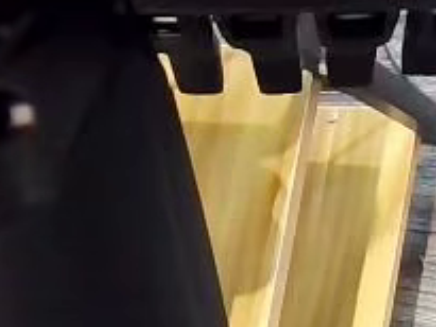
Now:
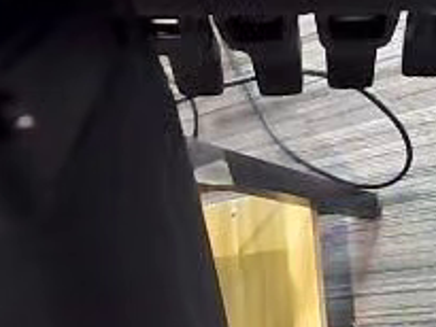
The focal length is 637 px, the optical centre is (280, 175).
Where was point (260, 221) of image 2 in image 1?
[359, 135]
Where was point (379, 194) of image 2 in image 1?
out of view
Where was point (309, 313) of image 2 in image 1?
[387, 237]
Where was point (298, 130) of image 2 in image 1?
hidden
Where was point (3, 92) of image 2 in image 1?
on the gripper
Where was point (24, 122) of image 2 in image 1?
on the gripper
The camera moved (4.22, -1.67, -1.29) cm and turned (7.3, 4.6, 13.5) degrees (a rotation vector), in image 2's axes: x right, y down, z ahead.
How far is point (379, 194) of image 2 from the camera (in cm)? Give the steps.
In image 1: out of view, so can't triangulate
Depth by eye ≈ 66.1 cm
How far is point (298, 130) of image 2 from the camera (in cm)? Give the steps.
In image 1: hidden, so can't triangulate
Depth by eye ≈ 72.2 cm
